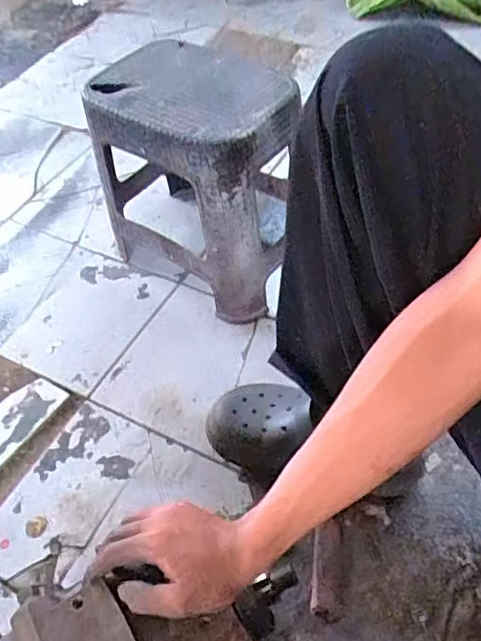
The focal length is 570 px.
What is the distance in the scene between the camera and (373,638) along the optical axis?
2.000 feet

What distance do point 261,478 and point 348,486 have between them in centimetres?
31.9

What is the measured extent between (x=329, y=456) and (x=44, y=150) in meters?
1.063

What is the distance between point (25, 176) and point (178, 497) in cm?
77.8

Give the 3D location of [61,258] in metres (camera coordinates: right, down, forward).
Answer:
(-0.317, -0.109, 1.032)

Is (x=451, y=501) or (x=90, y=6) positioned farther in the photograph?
(x=90, y=6)

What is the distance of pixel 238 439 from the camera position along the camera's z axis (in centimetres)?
72.5

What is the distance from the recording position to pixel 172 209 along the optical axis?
1078mm

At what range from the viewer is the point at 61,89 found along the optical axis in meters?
1.429

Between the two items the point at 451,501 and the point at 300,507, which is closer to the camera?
the point at 300,507

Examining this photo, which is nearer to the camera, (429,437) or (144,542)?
(429,437)

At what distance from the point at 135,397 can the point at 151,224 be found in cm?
36.9

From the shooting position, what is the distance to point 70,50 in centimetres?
154.2

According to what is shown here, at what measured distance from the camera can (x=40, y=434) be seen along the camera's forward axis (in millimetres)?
817

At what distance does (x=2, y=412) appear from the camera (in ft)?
2.758

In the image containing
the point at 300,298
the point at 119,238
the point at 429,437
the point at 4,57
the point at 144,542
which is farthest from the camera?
the point at 4,57

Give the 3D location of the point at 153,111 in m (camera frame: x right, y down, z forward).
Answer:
(-0.113, -0.272, 0.765)

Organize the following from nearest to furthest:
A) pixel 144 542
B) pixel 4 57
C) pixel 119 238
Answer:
pixel 144 542
pixel 119 238
pixel 4 57

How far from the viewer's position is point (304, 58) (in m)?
1.386

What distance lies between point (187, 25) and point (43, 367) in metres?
1.153

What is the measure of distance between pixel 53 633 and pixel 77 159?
0.992 m

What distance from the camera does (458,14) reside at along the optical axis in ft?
4.506

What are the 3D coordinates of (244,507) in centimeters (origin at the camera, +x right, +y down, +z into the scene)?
(0.6, 23.9, 72.2)
